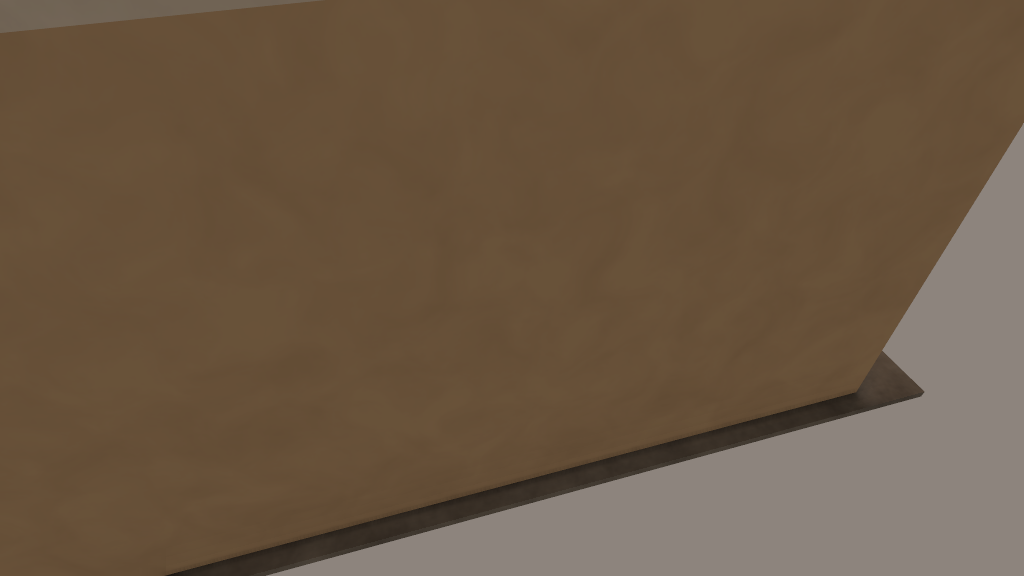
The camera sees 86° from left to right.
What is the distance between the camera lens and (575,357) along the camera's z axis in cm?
259.3

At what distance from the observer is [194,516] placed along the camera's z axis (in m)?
2.614

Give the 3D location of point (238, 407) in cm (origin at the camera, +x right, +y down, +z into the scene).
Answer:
(-110.4, 48.2, 222.9)

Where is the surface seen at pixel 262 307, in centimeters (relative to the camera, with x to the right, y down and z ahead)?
(-87.9, 6.9, 194.5)

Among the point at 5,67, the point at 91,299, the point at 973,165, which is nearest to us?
the point at 5,67

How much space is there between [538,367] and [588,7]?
153.8 cm

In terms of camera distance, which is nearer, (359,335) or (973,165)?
(359,335)

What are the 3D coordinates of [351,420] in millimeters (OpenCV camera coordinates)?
(-716, 591, 2463)

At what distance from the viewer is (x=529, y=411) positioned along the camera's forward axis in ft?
9.113

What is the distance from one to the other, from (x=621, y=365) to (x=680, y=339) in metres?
0.316

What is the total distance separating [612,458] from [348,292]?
2.025 meters

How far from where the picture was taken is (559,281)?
2.245m

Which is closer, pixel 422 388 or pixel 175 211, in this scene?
pixel 175 211

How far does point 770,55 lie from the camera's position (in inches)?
71.95

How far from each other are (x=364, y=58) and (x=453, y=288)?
2.942 ft

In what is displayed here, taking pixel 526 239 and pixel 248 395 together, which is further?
pixel 248 395

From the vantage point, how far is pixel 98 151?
148.0cm

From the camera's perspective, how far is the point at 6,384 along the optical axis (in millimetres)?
1874

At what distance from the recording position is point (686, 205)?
2.159 m

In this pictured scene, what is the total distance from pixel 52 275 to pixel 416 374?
127.6 centimetres

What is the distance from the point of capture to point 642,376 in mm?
2840

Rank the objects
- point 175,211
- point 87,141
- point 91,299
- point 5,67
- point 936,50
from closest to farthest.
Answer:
point 5,67, point 87,141, point 175,211, point 91,299, point 936,50

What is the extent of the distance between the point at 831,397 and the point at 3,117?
4.132m
